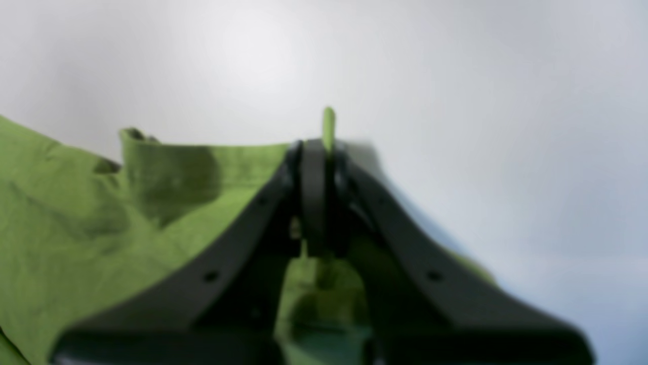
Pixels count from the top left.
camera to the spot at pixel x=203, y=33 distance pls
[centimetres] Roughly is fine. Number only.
14
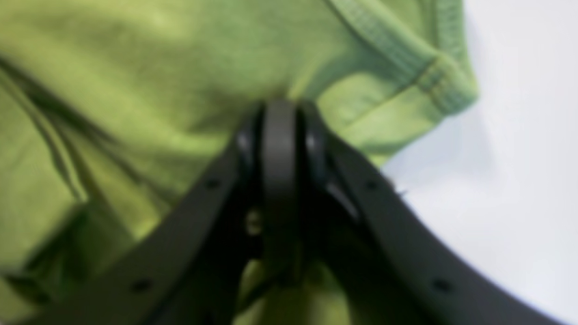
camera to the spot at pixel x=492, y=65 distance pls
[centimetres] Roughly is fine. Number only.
11
